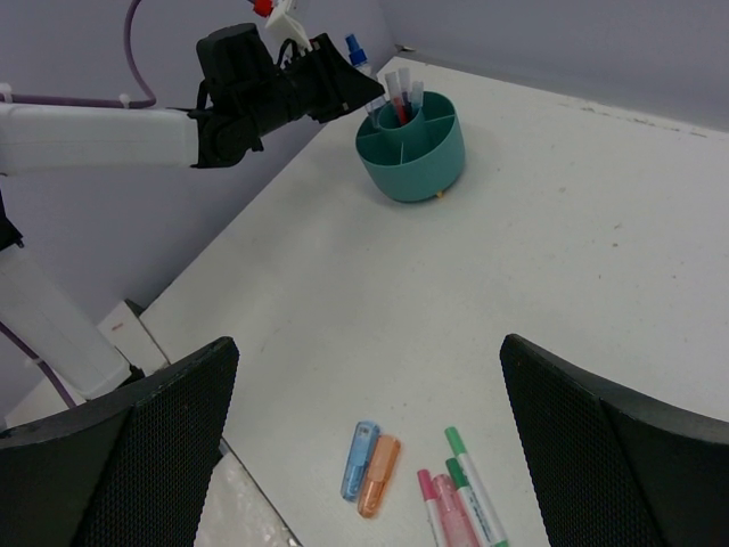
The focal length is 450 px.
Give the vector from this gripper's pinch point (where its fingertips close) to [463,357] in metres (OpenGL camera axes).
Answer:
(0.106, -0.072, -0.378)

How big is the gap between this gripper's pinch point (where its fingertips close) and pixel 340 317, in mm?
474

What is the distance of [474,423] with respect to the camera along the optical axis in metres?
0.485

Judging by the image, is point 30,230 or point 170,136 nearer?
point 170,136

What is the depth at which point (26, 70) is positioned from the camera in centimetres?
56.8

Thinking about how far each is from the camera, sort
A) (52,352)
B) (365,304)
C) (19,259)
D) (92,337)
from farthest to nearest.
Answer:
(365,304) → (92,337) → (52,352) → (19,259)

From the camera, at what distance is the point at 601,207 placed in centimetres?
56.2

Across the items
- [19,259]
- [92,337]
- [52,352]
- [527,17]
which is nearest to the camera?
[19,259]

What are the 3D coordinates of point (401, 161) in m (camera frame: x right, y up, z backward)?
(0.038, 0.161, -0.604)

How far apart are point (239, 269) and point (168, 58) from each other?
33.6cm

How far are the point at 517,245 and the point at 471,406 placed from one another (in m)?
0.216

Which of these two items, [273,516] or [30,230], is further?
[30,230]

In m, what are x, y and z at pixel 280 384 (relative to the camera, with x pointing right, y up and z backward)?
(-0.124, -0.139, -0.598)

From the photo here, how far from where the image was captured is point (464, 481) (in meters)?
0.454

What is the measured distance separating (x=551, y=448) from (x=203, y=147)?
0.478m

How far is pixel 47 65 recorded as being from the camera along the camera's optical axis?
57.9 centimetres

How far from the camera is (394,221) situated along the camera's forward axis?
26.55 inches

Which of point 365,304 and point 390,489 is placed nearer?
point 390,489

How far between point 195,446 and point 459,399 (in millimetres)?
426

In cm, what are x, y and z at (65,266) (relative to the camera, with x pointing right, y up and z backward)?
(-49.0, 2.3, -70.5)

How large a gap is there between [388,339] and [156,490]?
48.7cm

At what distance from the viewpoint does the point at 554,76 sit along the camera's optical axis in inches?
28.27

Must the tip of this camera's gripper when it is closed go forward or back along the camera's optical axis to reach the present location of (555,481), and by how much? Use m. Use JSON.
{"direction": "back", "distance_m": 0.043}

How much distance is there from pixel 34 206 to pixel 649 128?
34.18 inches

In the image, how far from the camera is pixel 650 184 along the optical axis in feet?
1.818

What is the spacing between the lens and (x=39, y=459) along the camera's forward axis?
2.41 inches

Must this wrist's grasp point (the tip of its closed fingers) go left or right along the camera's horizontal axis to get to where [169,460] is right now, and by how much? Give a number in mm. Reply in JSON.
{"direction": "left", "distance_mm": 44}
